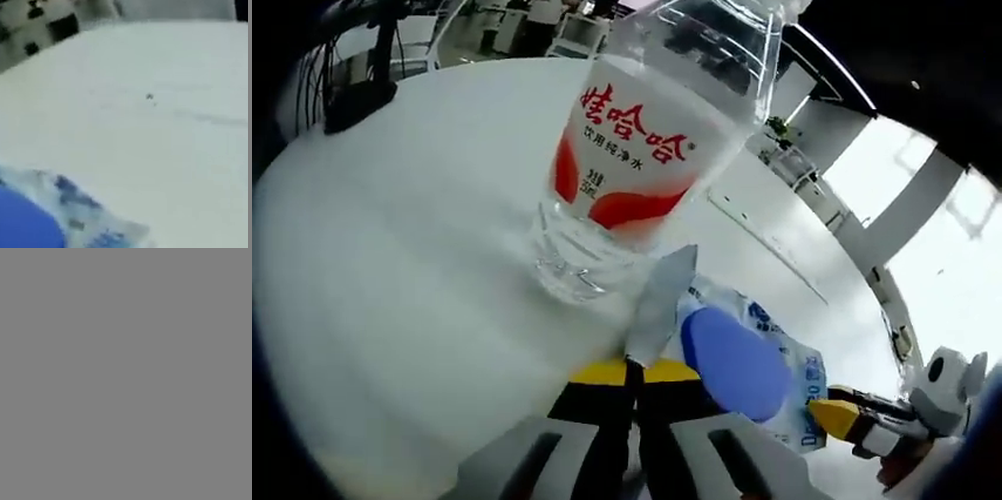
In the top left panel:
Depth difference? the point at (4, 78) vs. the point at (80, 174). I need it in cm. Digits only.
37.4
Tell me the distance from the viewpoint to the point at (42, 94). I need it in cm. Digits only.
39.9
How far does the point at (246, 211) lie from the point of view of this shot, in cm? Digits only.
15.0
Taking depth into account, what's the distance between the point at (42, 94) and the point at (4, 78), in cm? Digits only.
25.8
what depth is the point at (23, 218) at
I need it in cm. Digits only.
15.7
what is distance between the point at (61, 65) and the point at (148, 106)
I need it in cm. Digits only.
31.5
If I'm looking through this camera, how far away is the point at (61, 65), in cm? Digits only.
53.9
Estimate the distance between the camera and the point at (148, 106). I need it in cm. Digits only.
29.3
